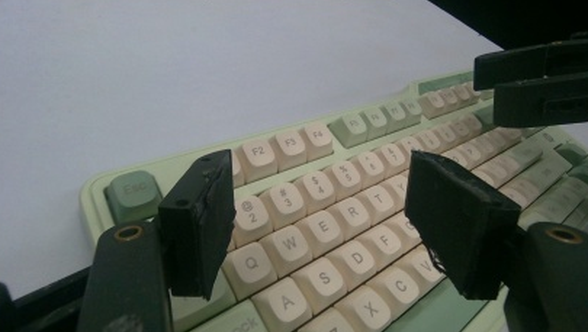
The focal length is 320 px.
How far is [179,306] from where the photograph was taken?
0.103 metres

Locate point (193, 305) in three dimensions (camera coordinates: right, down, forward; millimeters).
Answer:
(-34, 47, 105)

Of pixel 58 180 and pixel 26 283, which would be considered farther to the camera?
pixel 58 180

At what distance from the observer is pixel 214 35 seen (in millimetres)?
288

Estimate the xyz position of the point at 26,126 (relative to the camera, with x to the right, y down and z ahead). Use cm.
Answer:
(-14.8, -2.2, 17.1)

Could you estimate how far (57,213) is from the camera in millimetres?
145

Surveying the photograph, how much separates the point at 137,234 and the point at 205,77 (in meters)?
0.199

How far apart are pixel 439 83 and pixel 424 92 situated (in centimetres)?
2.9

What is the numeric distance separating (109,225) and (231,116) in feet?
0.396

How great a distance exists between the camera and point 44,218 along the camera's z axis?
142mm

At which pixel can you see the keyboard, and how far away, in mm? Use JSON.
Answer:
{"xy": [308, 174], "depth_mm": 153}

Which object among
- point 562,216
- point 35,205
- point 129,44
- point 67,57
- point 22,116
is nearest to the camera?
point 35,205

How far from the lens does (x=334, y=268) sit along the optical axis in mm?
129

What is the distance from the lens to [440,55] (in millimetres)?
397

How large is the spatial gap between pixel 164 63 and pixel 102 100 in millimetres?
62

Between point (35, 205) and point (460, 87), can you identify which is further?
point (460, 87)

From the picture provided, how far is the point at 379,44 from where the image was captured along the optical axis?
372mm

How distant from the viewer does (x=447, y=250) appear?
80 millimetres
